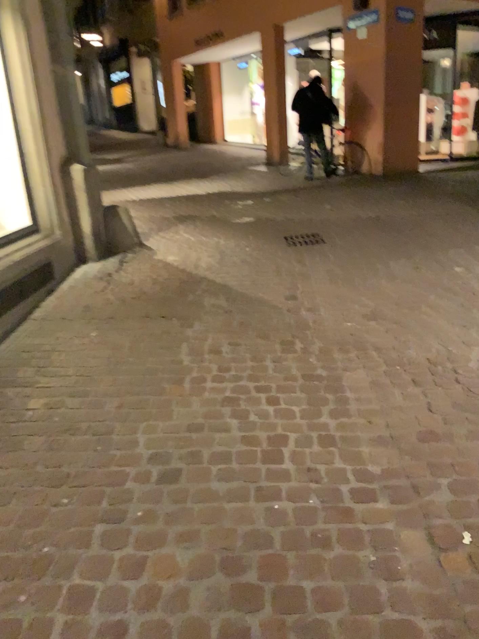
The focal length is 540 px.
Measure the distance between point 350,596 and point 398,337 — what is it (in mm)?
1759

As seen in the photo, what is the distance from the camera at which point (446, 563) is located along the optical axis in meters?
1.61

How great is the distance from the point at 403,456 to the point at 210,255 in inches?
121

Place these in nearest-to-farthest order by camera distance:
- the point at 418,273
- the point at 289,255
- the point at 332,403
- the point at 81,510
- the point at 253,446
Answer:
1. the point at 81,510
2. the point at 253,446
3. the point at 332,403
4. the point at 418,273
5. the point at 289,255

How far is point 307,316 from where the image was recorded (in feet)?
11.1

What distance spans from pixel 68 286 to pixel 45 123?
1.31 metres

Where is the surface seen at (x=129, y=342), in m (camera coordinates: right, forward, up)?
(-0.65, 3.17, -0.14)

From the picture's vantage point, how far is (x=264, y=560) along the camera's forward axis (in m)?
1.65

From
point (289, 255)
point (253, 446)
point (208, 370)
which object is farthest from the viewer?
point (289, 255)

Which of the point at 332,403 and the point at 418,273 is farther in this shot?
the point at 418,273

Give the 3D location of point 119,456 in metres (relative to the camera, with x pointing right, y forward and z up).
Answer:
(-0.48, 2.15, -0.54)

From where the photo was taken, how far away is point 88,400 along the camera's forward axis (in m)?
2.55

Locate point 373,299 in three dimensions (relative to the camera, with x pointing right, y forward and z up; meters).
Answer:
(0.89, 3.60, 0.13)

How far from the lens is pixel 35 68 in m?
4.13

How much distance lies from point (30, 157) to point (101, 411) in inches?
103

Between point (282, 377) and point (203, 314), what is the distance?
101cm

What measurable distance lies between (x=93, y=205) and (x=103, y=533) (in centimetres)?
367

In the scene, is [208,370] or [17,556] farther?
[208,370]

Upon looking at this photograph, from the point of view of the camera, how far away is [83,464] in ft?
6.92

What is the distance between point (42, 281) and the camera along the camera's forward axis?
3957 mm

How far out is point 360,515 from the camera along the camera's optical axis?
1.81 metres

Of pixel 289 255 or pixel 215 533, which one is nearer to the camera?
pixel 215 533

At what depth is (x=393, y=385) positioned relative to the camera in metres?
2.56
